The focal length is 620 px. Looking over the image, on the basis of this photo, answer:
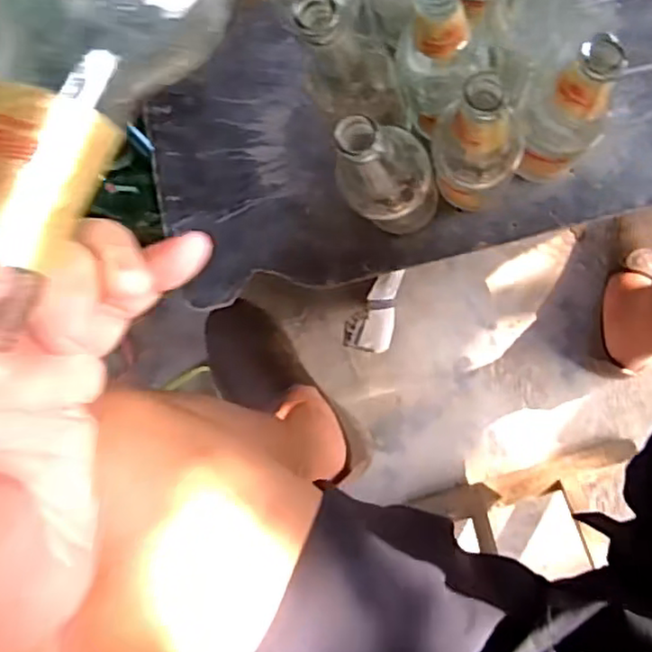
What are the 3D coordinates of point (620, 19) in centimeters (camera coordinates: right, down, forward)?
(29.3, -30.8, 53.6)

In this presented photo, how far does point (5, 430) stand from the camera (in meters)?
0.219

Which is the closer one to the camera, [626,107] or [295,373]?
[626,107]

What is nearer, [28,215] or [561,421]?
[28,215]

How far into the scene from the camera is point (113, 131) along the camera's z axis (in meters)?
0.196

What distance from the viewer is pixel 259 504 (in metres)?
0.409

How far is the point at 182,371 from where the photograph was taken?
2.984 feet

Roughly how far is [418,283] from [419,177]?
40.3 centimetres

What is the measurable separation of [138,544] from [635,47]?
1.880 ft

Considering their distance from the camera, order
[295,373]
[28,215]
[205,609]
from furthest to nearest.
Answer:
1. [295,373]
2. [205,609]
3. [28,215]

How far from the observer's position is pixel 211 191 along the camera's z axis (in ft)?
2.089

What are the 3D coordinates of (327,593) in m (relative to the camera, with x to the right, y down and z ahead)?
(0.007, 0.147, 0.401)

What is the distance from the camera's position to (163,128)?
2.084 feet

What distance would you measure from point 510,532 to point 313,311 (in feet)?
1.250

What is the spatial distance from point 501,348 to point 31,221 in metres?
0.689

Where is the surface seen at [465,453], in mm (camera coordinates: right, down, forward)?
(183, 155, 817)

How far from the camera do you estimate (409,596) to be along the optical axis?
43.0 centimetres

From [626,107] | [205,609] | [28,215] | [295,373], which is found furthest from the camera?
[295,373]

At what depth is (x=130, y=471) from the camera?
0.347m

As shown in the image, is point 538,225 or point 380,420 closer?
point 538,225

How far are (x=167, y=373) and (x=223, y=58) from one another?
44.2cm

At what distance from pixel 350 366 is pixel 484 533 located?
0.840 ft

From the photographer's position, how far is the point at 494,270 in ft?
2.614
